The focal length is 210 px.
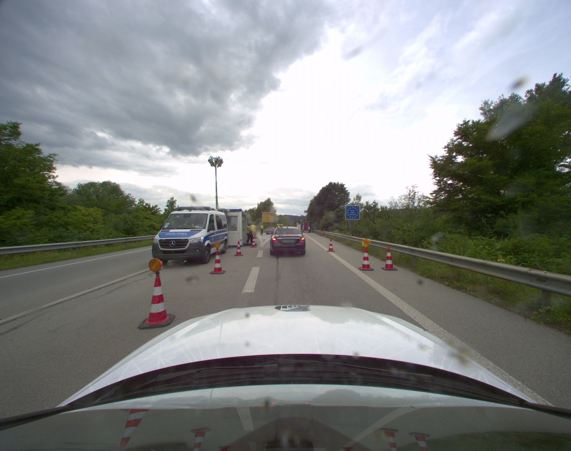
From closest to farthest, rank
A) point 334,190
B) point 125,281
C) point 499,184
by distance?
point 125,281 → point 499,184 → point 334,190

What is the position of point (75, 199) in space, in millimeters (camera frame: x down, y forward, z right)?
(-3343, 29221, -29229)

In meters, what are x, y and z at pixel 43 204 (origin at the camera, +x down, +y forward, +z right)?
(-1.61, 17.79, -20.47)

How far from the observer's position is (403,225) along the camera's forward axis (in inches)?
587

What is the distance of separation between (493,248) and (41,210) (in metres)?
27.6

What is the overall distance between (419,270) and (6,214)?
24.4 m

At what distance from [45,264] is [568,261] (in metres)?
17.2

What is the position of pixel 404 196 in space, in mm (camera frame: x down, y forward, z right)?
(-2427, 19175, 10351)

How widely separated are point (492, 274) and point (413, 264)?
3183 millimetres

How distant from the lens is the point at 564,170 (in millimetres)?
11861

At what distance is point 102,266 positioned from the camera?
835cm

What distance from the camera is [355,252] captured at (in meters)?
12.2

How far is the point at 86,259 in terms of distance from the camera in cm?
1040

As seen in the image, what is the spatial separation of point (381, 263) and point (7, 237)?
1920 centimetres

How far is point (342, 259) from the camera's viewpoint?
930cm

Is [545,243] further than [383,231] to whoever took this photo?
No

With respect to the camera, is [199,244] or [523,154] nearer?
[199,244]

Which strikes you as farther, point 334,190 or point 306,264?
point 334,190

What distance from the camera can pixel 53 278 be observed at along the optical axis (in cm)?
639

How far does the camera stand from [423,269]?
21.1ft

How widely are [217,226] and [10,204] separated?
19153 mm

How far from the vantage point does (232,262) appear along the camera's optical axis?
30.1 feet

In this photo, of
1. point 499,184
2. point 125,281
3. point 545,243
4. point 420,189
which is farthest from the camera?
point 420,189
